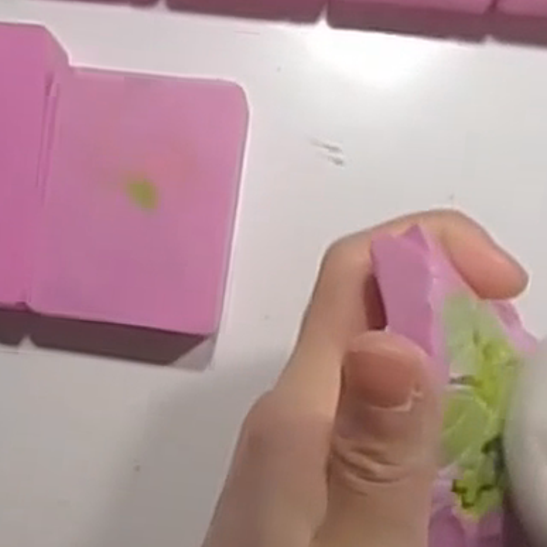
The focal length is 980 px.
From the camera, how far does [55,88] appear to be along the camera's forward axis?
0.27 meters

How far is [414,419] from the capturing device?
168 millimetres

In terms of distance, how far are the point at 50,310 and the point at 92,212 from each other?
2.9cm

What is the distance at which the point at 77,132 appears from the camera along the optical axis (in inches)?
10.53

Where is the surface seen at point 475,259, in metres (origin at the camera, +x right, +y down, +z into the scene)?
(0.042, -0.003, 0.212)

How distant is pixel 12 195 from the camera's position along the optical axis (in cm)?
26.8

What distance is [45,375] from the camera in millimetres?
279

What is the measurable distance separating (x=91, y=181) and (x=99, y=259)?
0.02 metres

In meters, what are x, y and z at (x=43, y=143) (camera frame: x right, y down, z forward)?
(-0.064, -0.036, 0.269)

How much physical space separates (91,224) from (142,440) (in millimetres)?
63

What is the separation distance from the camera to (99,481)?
0.27m

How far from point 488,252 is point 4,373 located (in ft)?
0.48

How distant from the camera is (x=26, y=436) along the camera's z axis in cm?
27.9

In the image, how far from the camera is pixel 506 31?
0.28 m

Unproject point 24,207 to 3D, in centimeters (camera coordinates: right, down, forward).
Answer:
(-6.9, -1.8, 26.8)

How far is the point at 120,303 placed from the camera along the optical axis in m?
0.27
